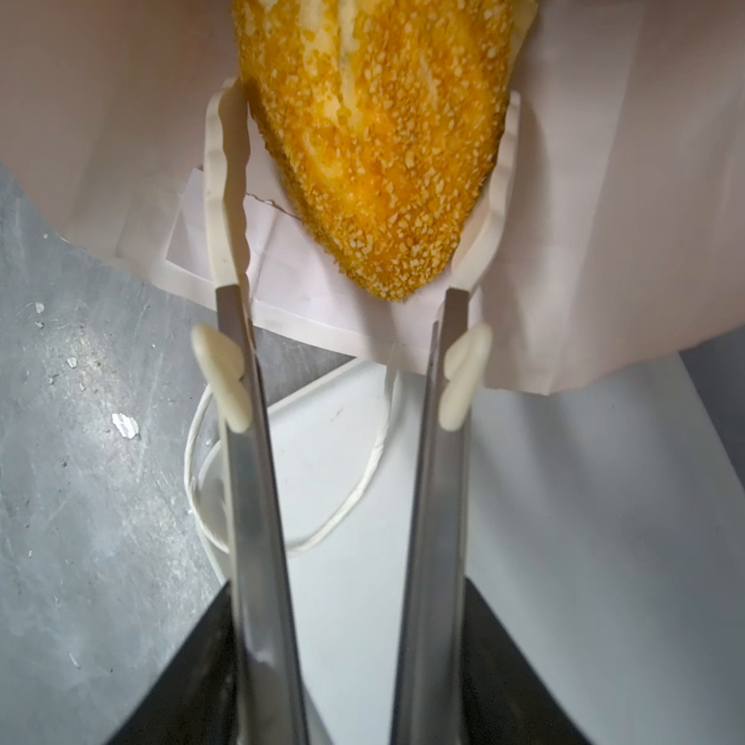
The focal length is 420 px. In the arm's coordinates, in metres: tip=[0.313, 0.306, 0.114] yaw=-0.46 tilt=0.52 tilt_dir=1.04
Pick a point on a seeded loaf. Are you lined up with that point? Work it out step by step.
Seeded loaf: at (380, 129)
Where the gripper would land: (331, 489)
Gap right in the image: about 0.010 m
Gap up in the image: about 0.106 m
Image right, in the arm's axes = (cos(yaw), sin(yaw)) = (cos(-0.46), sin(-0.46)) = (0.896, -0.444)
Image up, in the arm's axes = (-sin(yaw), cos(yaw)) = (0.444, 0.896)
Move = gap right * image right + gap up * image up = 0.010 * (0.896, -0.444) + 0.106 * (0.444, 0.896) = (0.056, 0.091) m
Goal = tip + move = (0.313, 0.306) + (0.056, 0.091) = (0.369, 0.397) m
Length of the move = sqrt(0.056^2 + 0.091^2) = 0.107 m
Lined up (within 0.02 m)? 0.107 >= 0.02, so no
